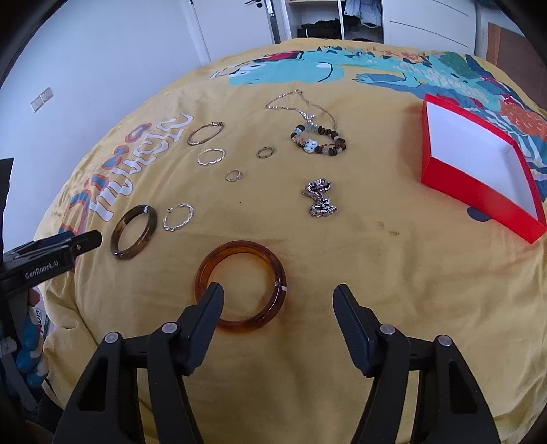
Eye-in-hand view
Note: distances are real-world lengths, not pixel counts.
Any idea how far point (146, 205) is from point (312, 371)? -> The actual distance between point (146, 205) and point (312, 371) is close to 25.2 cm.
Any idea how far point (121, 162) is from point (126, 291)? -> The actual distance between point (121, 162) and point (126, 291) is close to 30.0 cm.
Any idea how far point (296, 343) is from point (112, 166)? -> The actual distance between point (296, 343) and point (112, 166) is close to 46.0 cm.
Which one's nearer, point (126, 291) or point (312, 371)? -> Of point (126, 291) and point (312, 371), the one in front from the camera's view is point (312, 371).
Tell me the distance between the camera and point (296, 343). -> The distance between the lens and point (296, 343) is 13.3 cm.
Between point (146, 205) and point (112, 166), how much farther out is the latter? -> How much farther point (112, 166) is than point (146, 205) from the camera: 9.8 cm.
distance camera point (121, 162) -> Along the camera's viewing axis, point (121, 162) is 32.1 cm out.
